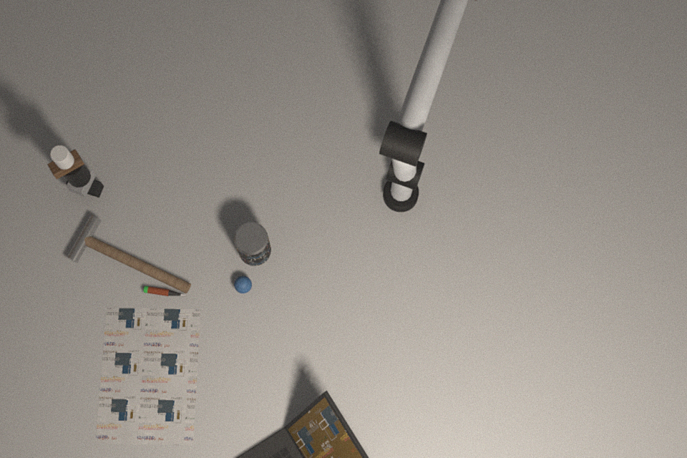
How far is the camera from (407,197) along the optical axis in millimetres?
2208

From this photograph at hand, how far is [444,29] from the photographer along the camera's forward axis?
69.36 inches

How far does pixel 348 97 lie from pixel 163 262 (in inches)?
22.91

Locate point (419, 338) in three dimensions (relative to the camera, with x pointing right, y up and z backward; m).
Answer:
(0.169, -0.244, -2.172)

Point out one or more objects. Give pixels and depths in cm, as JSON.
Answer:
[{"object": "hammer", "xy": [121, 256], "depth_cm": 219.3}, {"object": "marker", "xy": [160, 291], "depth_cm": 218.2}]

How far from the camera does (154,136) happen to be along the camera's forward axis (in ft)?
7.540

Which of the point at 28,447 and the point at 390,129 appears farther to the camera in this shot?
the point at 28,447

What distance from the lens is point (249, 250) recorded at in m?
2.111

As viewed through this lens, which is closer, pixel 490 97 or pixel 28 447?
pixel 28 447

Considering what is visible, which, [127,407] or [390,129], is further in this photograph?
[127,407]

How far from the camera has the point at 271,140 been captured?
2296 millimetres

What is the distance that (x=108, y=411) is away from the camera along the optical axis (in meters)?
2.126

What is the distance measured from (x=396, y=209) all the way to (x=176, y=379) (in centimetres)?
62.1

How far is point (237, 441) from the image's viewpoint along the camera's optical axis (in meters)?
2.110

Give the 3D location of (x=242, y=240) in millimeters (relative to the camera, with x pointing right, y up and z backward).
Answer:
(-217, -26, -2117)

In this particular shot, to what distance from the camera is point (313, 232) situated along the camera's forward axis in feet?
7.337

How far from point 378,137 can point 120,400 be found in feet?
2.735

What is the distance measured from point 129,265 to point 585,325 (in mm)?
1027
